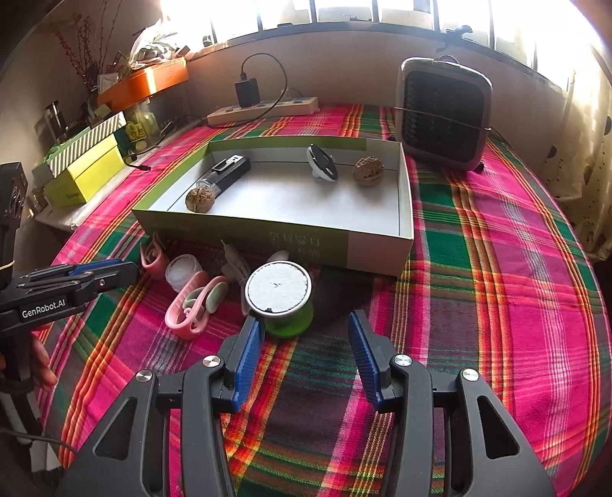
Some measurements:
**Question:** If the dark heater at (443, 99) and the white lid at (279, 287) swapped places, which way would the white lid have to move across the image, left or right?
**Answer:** Right

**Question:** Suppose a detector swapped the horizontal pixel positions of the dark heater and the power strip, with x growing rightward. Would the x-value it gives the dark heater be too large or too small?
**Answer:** Too small

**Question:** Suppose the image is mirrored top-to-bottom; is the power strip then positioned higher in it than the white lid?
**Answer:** No

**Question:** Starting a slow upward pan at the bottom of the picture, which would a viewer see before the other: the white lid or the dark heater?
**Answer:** The white lid

